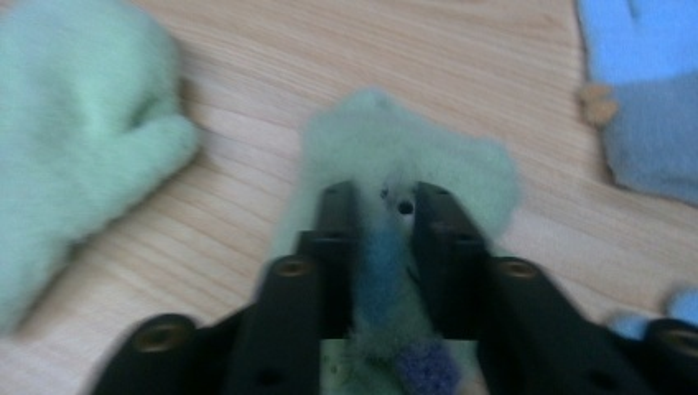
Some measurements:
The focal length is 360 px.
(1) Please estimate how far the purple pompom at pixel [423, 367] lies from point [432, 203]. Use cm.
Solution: About 3.7 cm.
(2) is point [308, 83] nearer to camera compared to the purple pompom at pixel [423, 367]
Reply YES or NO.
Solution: NO
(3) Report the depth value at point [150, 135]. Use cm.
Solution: It's 11.6 cm away.
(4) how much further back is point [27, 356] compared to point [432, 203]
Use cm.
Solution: Close to 2.9 cm.
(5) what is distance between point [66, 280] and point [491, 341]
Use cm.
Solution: The distance is about 12.9 cm.
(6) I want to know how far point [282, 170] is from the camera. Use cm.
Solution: The camera is 13.2 cm from point [282, 170].
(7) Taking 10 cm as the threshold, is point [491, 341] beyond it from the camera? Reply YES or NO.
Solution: NO
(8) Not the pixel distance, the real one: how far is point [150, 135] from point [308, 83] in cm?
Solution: 6.3 cm
